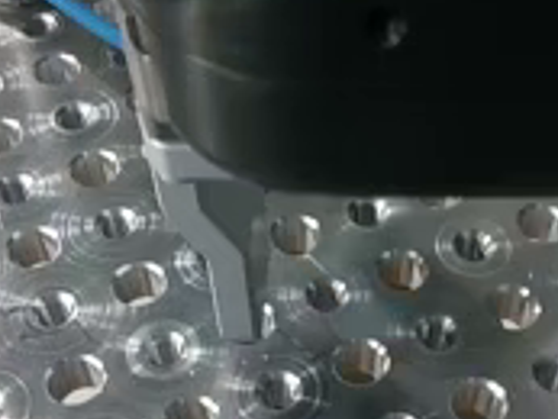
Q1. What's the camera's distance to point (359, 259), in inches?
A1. 6.7 in.

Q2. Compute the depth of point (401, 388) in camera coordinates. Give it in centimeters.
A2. The depth is 15.3 cm.

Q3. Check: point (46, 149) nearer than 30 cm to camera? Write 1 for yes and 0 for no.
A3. 1

